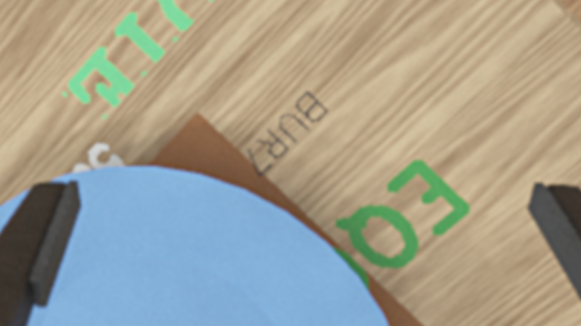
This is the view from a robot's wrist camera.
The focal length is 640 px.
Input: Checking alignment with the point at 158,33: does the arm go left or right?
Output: left
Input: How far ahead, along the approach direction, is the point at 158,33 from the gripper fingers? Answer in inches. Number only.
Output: 4.4
